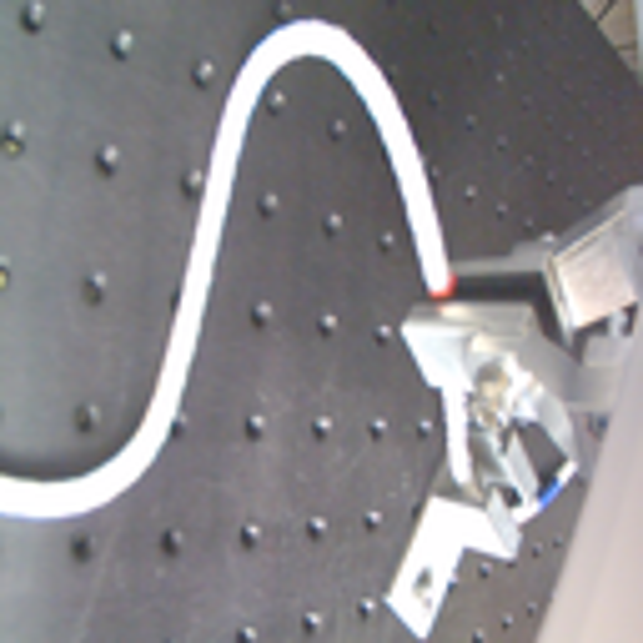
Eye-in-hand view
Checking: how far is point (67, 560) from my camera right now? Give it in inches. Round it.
5 inches
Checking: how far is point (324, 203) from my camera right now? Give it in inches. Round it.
7 inches
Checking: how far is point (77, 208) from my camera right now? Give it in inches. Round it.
5 inches
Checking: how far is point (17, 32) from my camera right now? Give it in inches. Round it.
4 inches
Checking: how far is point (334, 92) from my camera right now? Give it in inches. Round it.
7 inches
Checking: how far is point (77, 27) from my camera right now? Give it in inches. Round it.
5 inches
